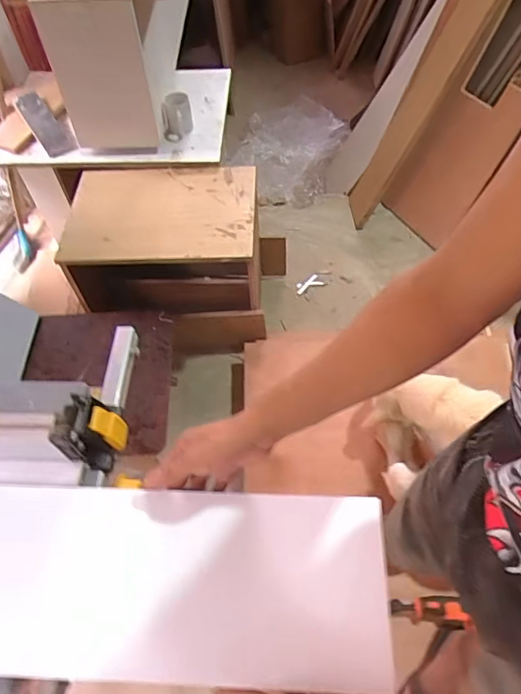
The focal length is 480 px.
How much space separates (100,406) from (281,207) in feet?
5.17

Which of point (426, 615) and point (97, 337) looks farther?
point (97, 337)

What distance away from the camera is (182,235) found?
128.1cm

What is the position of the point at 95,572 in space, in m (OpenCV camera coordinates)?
(-0.173, 0.236, 0.508)

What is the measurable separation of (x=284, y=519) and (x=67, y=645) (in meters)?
0.24

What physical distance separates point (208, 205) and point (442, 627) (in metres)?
1.22

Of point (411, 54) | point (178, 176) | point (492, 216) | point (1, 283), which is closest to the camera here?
point (492, 216)

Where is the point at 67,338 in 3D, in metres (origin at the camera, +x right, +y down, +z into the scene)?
(-0.518, -0.023, 1.300)

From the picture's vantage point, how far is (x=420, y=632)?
3.733ft

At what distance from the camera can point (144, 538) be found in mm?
526

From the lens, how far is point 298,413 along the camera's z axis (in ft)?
1.59

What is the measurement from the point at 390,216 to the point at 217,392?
1.00 meters

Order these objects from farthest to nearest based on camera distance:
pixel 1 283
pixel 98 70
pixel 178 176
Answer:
pixel 1 283 → pixel 178 176 → pixel 98 70

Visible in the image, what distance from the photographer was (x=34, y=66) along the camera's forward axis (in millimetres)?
1771

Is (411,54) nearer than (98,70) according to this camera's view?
No

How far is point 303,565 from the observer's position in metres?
0.52

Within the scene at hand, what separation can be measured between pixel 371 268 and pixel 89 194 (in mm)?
1022

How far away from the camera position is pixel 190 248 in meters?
1.26

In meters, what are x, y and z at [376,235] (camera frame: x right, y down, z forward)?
(0.473, -0.452, 1.970)

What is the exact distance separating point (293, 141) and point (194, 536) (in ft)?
8.22

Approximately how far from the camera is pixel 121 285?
62.39 inches

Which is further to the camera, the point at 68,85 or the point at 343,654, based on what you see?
the point at 68,85

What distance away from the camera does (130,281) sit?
1585mm
